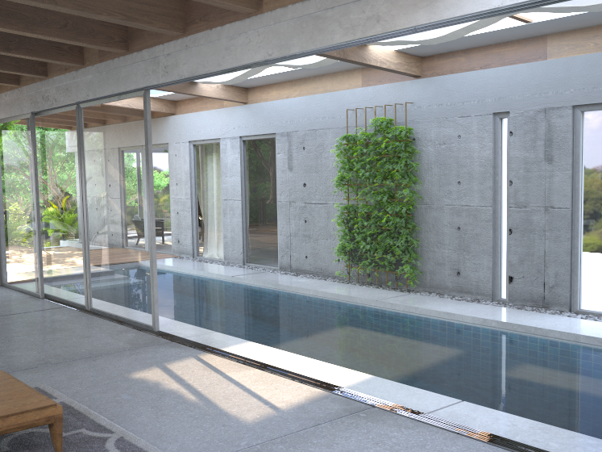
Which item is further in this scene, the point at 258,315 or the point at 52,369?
the point at 258,315

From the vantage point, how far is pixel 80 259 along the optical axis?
378 inches

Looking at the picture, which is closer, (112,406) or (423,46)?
(112,406)

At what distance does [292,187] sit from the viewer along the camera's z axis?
1256 centimetres

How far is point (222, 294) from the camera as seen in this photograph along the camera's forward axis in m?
11.0

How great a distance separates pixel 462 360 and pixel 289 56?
331cm

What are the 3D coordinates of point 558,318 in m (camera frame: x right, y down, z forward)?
(3.01, 1.08, 8.41)

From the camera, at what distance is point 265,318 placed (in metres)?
9.10

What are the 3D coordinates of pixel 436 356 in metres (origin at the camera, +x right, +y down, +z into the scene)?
(1.34, 1.29, 7.08)

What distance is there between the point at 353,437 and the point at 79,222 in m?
6.00

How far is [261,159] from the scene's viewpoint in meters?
13.3

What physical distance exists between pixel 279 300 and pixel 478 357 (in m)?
3.92

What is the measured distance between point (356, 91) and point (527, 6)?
6.98 metres

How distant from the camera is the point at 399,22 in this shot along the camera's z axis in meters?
4.93

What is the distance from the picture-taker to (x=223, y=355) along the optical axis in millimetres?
6966

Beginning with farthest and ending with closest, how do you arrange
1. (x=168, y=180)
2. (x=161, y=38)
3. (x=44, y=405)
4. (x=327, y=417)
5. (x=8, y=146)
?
(x=168, y=180) → (x=8, y=146) → (x=161, y=38) → (x=327, y=417) → (x=44, y=405)

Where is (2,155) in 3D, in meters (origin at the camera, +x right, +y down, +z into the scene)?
(-4.81, -1.14, 11.46)

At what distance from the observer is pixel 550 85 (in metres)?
8.74

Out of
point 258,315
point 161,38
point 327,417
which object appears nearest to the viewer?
point 327,417

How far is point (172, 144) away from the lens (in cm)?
1555

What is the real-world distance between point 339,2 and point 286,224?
25.0ft

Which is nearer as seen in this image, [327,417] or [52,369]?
[327,417]

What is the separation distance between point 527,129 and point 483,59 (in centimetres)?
120
